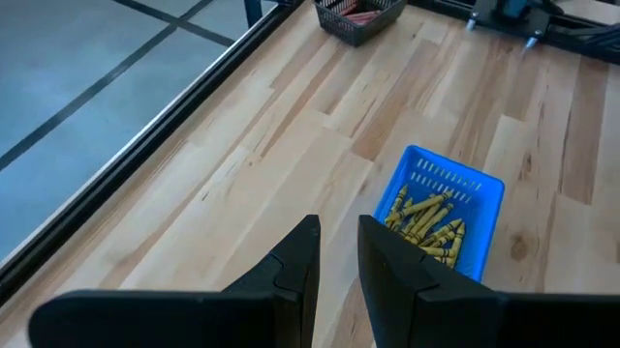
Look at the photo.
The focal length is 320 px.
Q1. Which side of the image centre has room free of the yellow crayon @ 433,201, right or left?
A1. left

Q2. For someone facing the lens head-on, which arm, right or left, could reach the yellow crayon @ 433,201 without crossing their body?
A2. left

